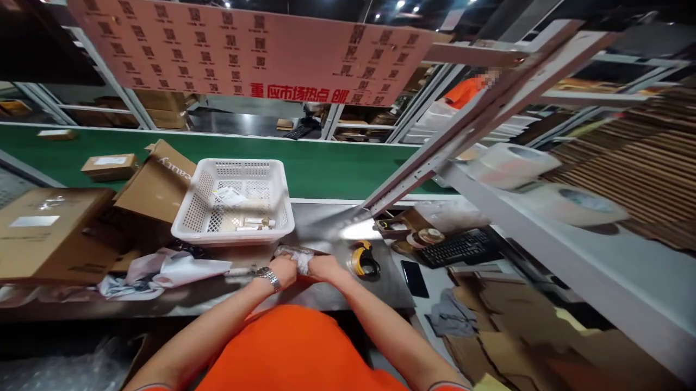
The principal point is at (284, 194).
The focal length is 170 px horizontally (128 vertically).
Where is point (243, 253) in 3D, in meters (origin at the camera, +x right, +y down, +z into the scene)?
(-0.212, 0.404, 0.880)

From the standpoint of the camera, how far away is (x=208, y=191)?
2.144 ft

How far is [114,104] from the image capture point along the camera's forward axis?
1357 mm

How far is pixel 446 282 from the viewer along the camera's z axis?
0.747 meters

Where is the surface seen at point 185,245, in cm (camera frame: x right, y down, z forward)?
(-30.8, 21.0, 52.9)

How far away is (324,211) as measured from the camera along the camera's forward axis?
2.921ft

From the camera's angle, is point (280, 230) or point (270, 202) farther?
point (270, 202)

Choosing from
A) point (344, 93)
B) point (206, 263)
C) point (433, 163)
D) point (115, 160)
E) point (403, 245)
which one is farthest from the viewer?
point (115, 160)

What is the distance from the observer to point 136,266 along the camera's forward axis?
19.00 inches

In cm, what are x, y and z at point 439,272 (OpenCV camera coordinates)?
(71.2, 48.0, 78.9)

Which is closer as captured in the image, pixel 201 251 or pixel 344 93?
pixel 344 93

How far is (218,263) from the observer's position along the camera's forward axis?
526mm

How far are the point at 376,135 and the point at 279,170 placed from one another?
146.5 centimetres

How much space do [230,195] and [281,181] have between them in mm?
221

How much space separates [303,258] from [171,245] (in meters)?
0.409

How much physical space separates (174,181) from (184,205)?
0.343 feet

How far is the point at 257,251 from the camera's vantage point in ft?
2.964

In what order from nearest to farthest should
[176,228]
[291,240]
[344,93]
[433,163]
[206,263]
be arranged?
1. [344,93]
2. [176,228]
3. [206,263]
4. [433,163]
5. [291,240]

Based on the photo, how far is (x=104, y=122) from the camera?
146.9 centimetres

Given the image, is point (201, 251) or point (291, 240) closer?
point (201, 251)

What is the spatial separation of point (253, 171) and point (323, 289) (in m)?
0.648

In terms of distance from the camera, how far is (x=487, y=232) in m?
1.021

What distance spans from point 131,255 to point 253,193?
1.497 ft
